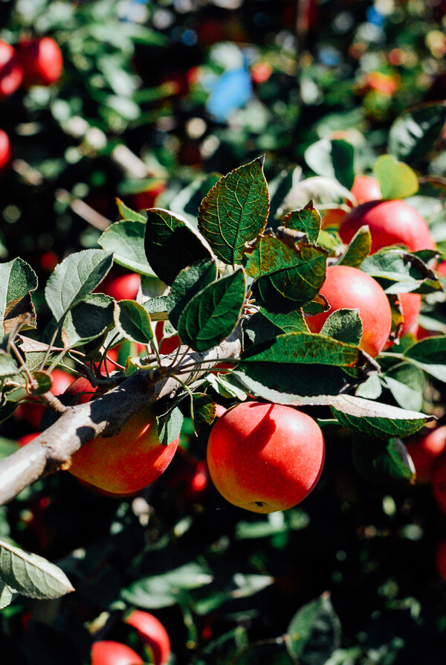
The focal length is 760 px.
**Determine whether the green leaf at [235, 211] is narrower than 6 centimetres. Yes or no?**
yes

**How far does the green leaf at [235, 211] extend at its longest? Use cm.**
6.2

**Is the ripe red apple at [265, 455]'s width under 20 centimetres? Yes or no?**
yes

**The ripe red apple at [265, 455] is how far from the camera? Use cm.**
46.8

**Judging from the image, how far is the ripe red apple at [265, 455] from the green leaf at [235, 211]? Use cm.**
15.0

